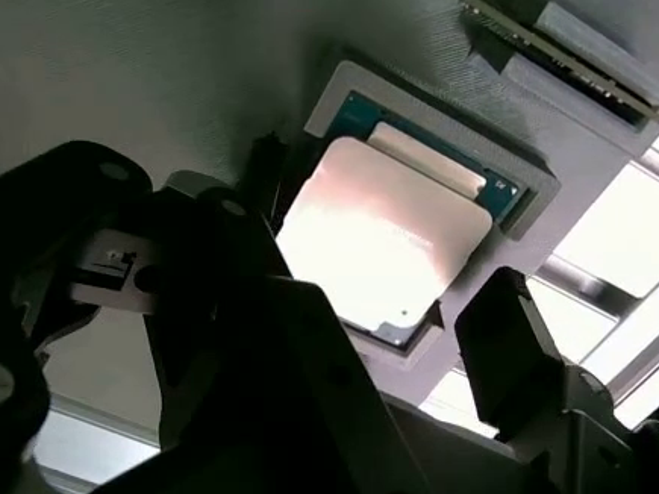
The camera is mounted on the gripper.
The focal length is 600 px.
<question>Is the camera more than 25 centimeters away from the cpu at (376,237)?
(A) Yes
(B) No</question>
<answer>(B) No</answer>
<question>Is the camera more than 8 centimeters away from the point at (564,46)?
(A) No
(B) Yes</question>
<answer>(B) Yes</answer>
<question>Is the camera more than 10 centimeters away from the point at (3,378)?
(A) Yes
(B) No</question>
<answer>(B) No</answer>
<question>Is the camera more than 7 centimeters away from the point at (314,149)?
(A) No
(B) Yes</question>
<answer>(B) Yes</answer>
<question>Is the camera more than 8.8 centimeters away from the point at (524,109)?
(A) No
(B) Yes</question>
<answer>(B) Yes</answer>
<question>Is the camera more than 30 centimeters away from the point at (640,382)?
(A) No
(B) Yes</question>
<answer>(A) No</answer>
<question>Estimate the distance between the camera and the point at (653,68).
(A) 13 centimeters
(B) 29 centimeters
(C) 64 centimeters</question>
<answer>(A) 13 centimeters</answer>
